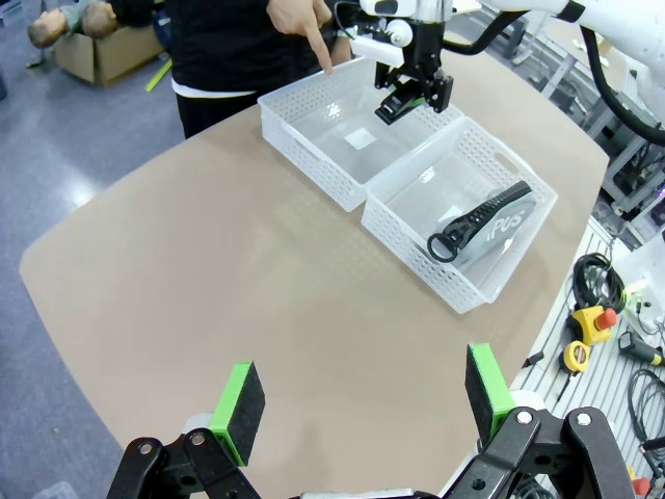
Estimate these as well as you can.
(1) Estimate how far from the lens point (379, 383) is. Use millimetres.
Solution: 432
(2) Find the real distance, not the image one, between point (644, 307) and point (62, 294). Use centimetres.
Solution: 115.7
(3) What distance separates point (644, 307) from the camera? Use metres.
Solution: 0.698
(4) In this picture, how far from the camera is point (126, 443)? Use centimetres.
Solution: 33.3
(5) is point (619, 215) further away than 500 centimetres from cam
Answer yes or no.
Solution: No.
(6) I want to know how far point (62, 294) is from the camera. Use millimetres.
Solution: 393
